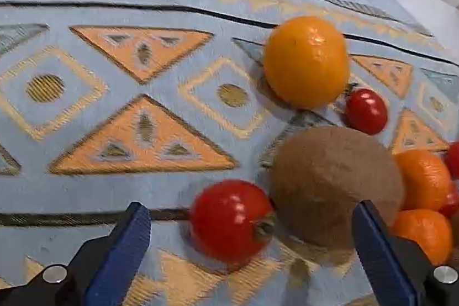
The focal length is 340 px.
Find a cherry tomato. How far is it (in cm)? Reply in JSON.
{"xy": [232, 216], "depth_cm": 11.6}
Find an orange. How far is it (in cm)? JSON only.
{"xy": [305, 64], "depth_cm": 17.7}
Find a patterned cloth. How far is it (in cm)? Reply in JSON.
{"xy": [11, 76], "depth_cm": 13.7}
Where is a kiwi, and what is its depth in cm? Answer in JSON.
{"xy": [324, 171], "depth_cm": 13.3}
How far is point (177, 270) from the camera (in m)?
0.122
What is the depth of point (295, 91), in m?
0.185
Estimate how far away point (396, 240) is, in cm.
8.8
